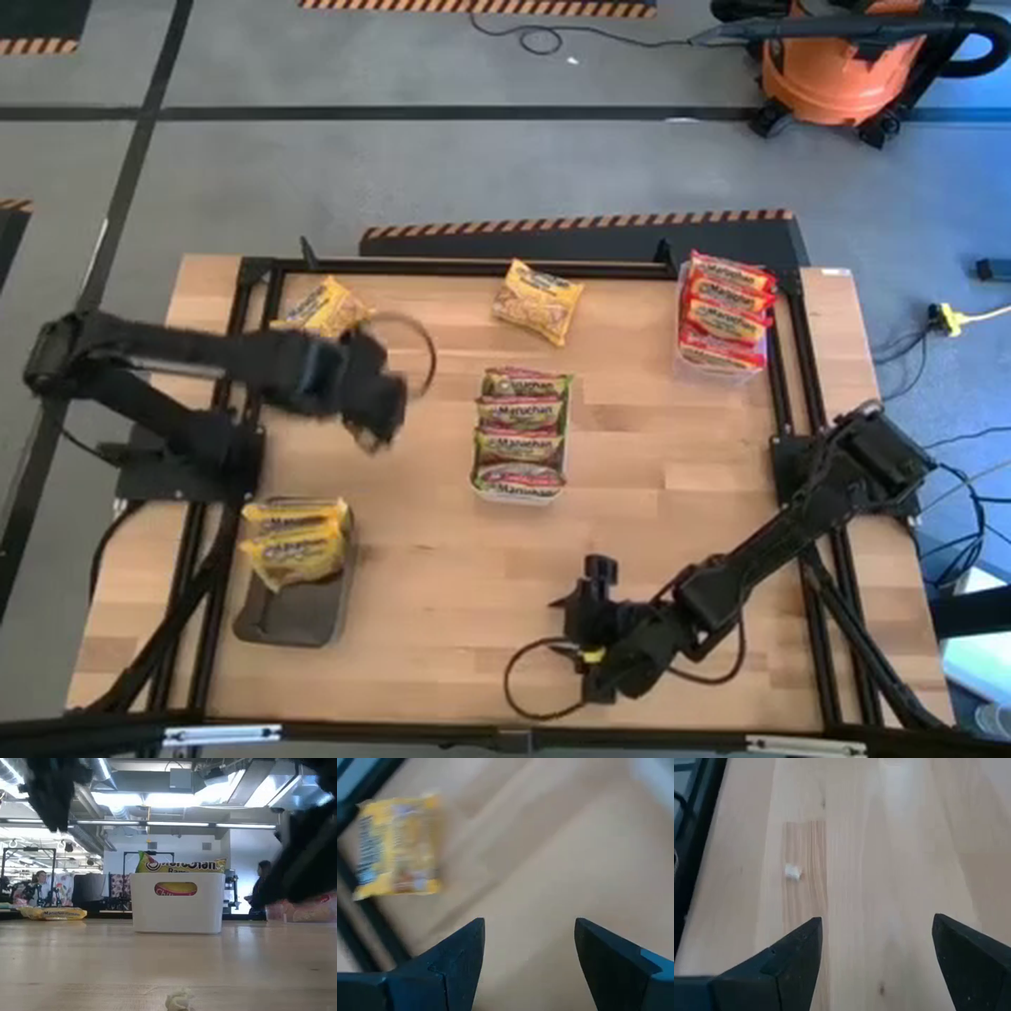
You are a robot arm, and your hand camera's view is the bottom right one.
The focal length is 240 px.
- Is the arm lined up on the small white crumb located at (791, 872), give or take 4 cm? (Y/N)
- N.
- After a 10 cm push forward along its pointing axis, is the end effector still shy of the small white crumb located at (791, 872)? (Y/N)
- N.
